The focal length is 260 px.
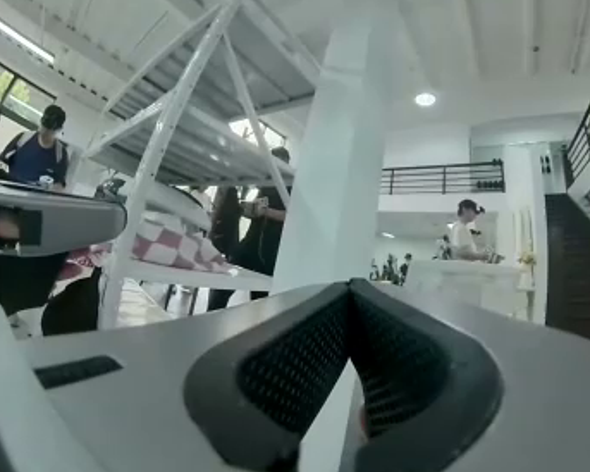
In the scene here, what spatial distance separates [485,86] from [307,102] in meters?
5.720

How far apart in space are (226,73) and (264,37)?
12.31 inches

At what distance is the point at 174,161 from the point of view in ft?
4.192

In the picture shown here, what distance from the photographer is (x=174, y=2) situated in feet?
4.820

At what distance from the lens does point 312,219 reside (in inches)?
31.34

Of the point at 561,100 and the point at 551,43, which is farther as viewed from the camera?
the point at 561,100

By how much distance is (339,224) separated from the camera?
73.5cm

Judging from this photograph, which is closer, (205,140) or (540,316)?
(205,140)

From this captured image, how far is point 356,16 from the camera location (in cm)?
83.4

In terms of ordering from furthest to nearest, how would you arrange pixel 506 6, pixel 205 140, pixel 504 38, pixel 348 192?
pixel 504 38
pixel 506 6
pixel 205 140
pixel 348 192

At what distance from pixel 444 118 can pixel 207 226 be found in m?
5.903

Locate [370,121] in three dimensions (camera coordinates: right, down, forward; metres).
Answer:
(0.259, -0.393, 0.819)

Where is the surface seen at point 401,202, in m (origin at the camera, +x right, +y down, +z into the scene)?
(2.513, -0.716, 5.844)

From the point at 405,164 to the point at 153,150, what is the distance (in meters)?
6.243

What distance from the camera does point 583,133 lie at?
2.497 meters

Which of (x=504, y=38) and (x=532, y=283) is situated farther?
(x=504, y=38)

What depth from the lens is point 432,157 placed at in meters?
5.374

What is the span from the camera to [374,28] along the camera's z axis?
0.791 m

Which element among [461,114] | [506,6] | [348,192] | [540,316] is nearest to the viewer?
[348,192]

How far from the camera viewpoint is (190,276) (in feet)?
2.328

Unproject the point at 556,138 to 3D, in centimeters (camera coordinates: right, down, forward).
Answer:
(544.0, -165.4, 350.5)

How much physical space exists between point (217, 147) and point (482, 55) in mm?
5393

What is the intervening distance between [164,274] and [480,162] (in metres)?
6.045
